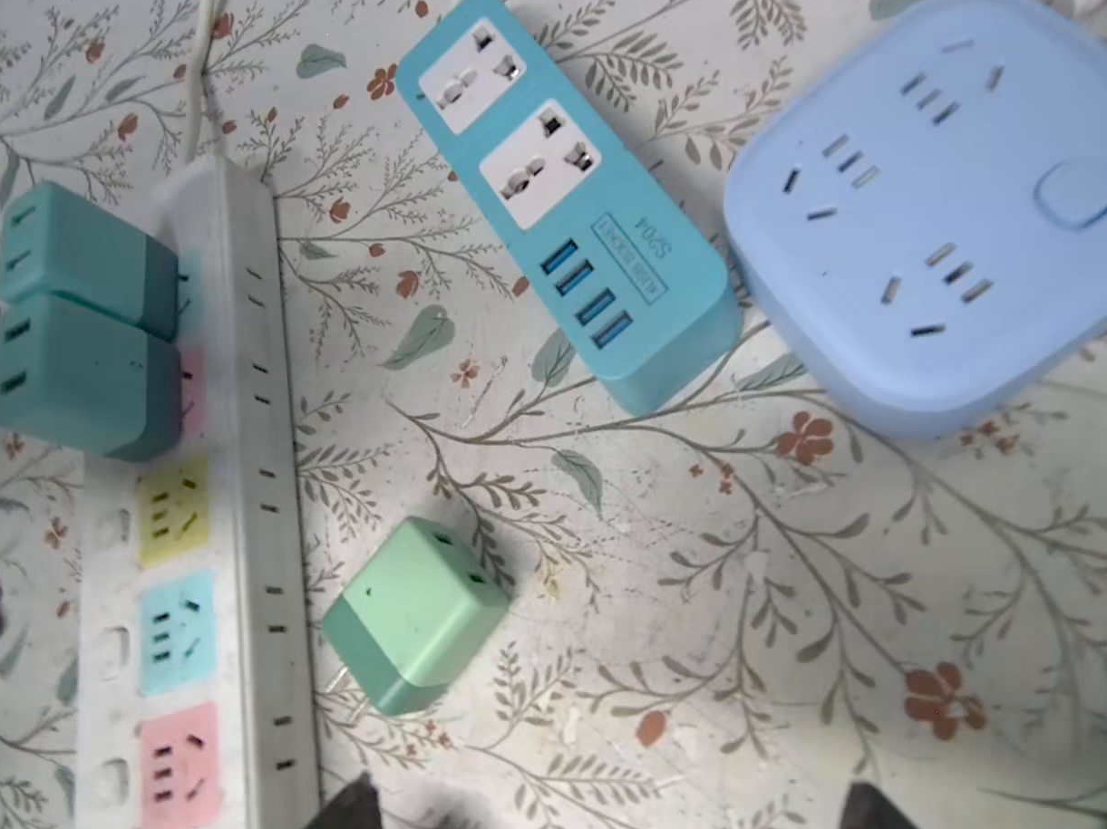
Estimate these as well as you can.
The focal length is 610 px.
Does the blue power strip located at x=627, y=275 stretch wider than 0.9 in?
Yep.
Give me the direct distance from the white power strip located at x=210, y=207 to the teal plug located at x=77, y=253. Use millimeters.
About 54 mm.
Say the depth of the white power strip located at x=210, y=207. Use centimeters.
25.2 cm or so.
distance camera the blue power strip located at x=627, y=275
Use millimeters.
About 183 mm.
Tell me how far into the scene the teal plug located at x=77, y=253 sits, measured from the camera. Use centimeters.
21.2 cm or so.
